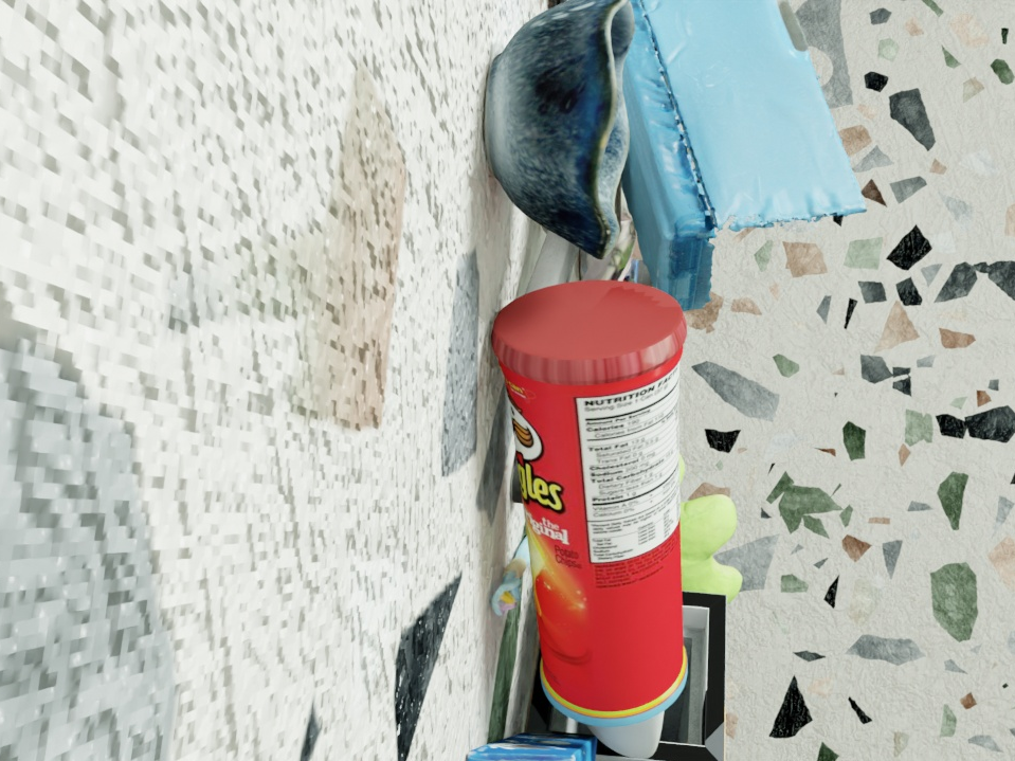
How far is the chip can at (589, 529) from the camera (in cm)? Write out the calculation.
Edges: (589, 281), (589, 723)
Physical size across the line of sight ≈ 21.9 cm
Apparent size = 723 − 281 = 442 px
Focal length ≈ 970 px
Depth = focal length × physical size ÷ apparent size = 970 × 21.9 ÷ 442 = 48.1 cm
